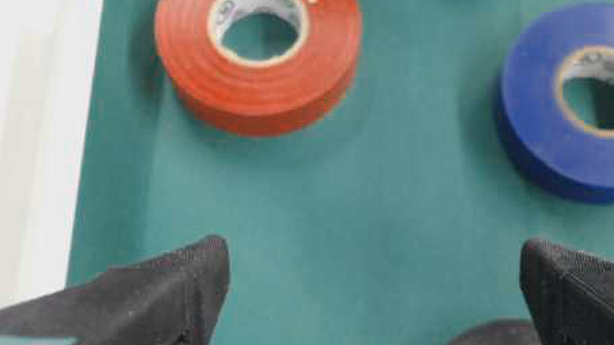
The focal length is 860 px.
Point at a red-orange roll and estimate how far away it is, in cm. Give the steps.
Pixel: (273, 96)
Edges: (156, 37), (359, 37)
Size in pixels = 359 - 156 = 203 px
Real size ≈ 7.2 cm
Depth = focal length × real size / size in pixels = 860 × 7.2 / 203 = 30.5 cm
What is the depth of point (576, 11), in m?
0.32
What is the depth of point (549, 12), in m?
0.32
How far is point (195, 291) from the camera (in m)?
0.15
